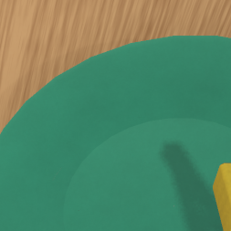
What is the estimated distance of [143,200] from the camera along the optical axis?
297 millimetres

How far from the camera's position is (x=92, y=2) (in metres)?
0.252

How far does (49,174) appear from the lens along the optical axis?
28.4 centimetres

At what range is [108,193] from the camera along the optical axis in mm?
295

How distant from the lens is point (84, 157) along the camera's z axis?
0.284 metres

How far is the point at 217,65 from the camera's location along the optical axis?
24.9 centimetres

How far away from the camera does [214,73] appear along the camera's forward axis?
253 millimetres

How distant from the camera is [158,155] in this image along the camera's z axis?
0.285 m
